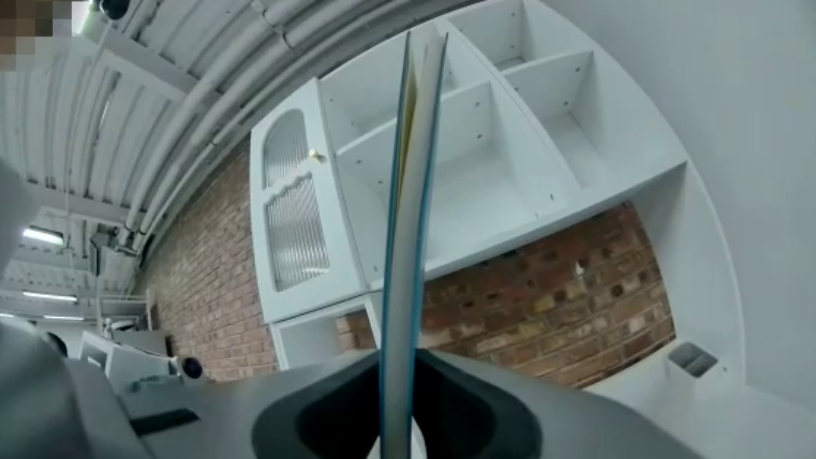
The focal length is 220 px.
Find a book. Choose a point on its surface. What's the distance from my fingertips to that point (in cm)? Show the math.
Where the fingertips would meet: pixel (395, 347), depth ≈ 10.7 cm
Book: pixel (421, 138), depth ≈ 8.6 cm
Ahead = object depth − fingertip depth = 8.6 − 10.7 = -2.1 cm
Right of the fingertips ≈ 1.2 cm
Down from the fingertips ≈ -9.6 cm
Straight-line distance = √(ahead² + right² + down²) = √((-2.1)² + 1.2² + (-9.6)²) = 9.9 cm
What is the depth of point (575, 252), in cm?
55.0
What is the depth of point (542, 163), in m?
0.36
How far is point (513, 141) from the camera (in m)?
0.44
